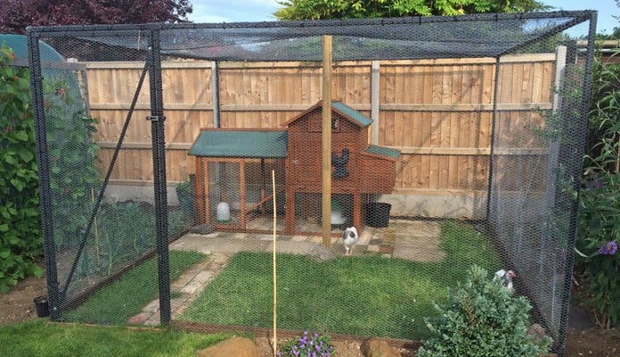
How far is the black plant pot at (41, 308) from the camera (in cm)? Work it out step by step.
Edge pixels: (39, 296), (45, 317)
Physical size ≈ 17.3 cm
Size in pixels = sqrt((45 - 39)^2 + (317 - 296)^2) = 22 px
Focal length ≈ 480 px
Depth = focal length * physical size / size in pixels = 480 * 17.3 / 22 = 377.5 cm
